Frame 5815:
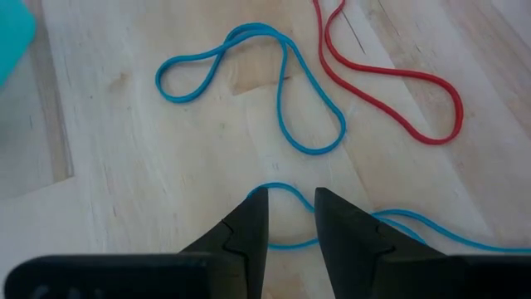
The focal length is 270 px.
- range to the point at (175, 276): 3.5 centimeters
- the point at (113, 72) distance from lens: 14.7 centimeters
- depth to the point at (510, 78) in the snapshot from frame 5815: 14.4 centimeters
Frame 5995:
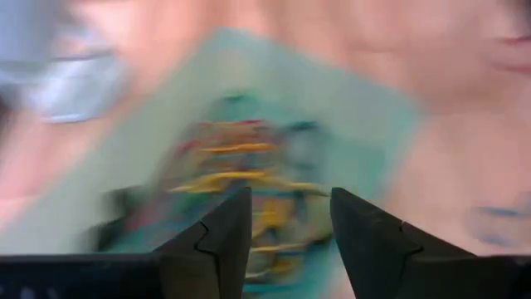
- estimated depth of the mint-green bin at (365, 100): 26.3 centimeters
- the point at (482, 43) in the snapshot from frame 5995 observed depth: 27.9 centimeters
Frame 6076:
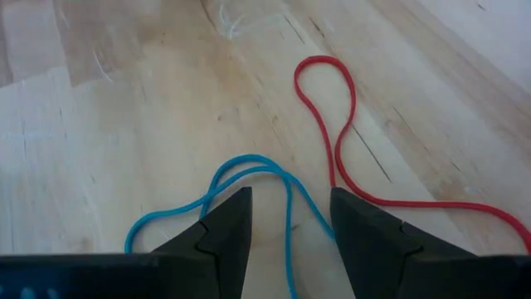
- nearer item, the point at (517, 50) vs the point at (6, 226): The point at (6, 226)
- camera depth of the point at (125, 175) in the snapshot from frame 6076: 12.5 centimeters
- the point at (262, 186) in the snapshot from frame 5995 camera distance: 21.9 centimeters
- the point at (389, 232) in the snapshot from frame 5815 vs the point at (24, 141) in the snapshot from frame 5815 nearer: The point at (389, 232) in the snapshot from frame 5815
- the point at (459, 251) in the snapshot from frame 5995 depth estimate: 6.0 centimeters
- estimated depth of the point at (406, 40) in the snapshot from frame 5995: 29.4 centimeters
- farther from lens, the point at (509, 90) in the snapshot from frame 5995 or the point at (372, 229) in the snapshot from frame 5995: The point at (509, 90) in the snapshot from frame 5995
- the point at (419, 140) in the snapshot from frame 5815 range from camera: 13.5 centimeters
